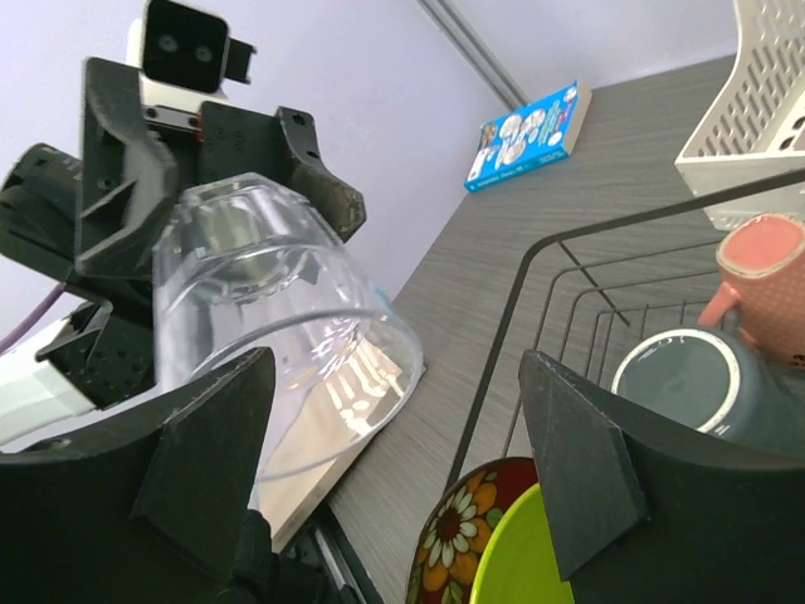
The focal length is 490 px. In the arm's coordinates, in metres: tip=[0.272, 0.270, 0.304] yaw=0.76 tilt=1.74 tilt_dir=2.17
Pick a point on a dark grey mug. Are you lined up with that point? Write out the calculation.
Dark grey mug: pixel (686, 378)
Going straight down, the gripper lands at: (395, 360)
Gap right in the image ≈ 0.051 m
Gap up in the image ≈ 0.081 m (measured parallel to the ground, though from here the point appears below the landing spot)
Image right, in the arm's axes = (cos(yaw), sin(yaw)) = (cos(0.76), sin(0.76)) = (0.725, 0.689)
Image up, in the arm's axes = (-sin(yaw), cos(yaw)) = (-0.689, 0.725)
Move = gap right · image right + gap up · image up = 0.051 · (0.725, 0.689) + 0.081 · (-0.689, 0.725) = (-0.019, 0.094) m
New position = tip + move = (0.272, 0.270) + (-0.019, 0.094) = (0.253, 0.364) m
Length of the move = √((-0.019)² + 0.094²) = 0.096 m
Lined up (within 0.02 m)? 0.096 ≥ 0.02, so no
